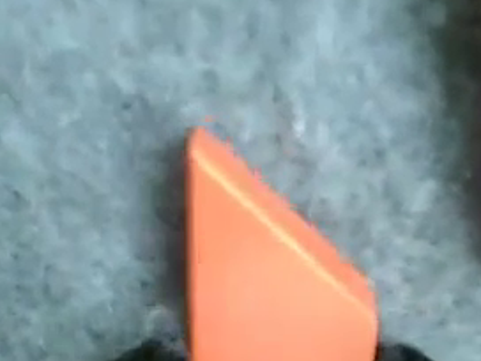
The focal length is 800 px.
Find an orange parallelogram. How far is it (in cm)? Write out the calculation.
Position in the image: (283, 326)
Edge pixels: (191, 343), (375, 343)
Span in pixels = 375 − 191 = 184 px
Actual span ≈ 2.4 cm
Depth = focal length × actual span ÷ span in pixels = 800 × 2.4 ÷ 184 = 10.4 cm
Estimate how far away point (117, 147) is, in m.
0.10
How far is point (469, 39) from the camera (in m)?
0.09
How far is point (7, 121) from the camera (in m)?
0.10
